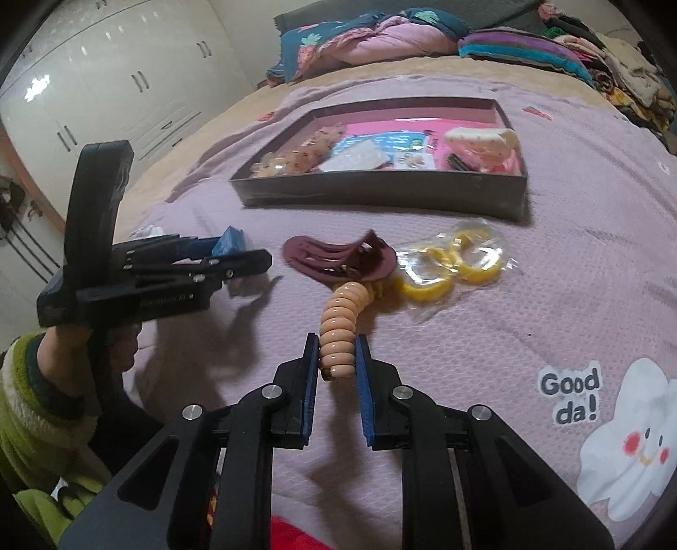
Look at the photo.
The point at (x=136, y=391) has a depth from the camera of 18.9 centimetres.
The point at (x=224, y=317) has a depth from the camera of 19.6 centimetres.
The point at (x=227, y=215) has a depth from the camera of 29.4 centimetres.
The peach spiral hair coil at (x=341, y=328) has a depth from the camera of 12.5 centimetres.
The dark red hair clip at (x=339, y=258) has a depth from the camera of 17.8 centimetres.
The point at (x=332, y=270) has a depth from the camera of 18.1 centimetres.
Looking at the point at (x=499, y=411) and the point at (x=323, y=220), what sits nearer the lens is the point at (x=499, y=411).
